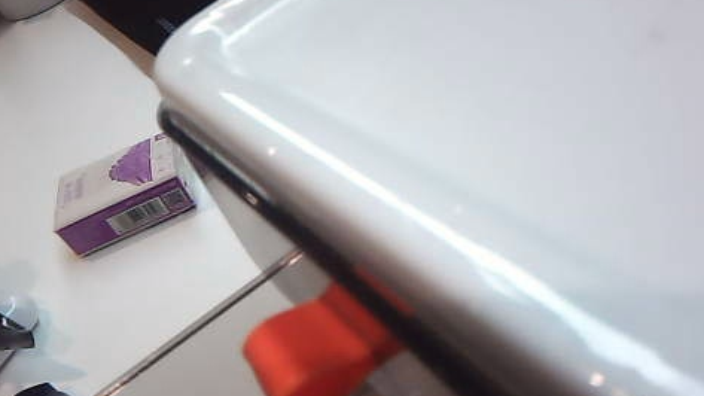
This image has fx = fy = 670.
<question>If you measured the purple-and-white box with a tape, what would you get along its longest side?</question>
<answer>About 7.5 cm.</answer>
